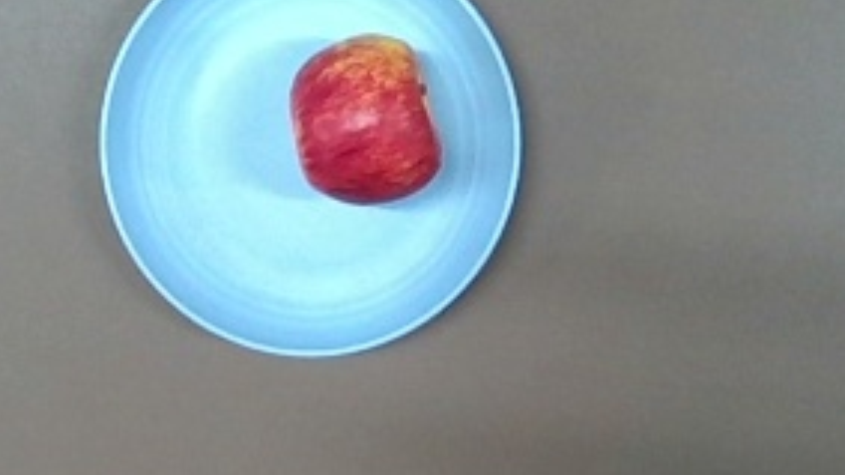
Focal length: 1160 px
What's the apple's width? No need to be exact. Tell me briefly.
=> Maybe 58 millimeters.
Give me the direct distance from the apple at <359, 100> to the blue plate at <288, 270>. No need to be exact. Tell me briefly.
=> About 113 millimeters.
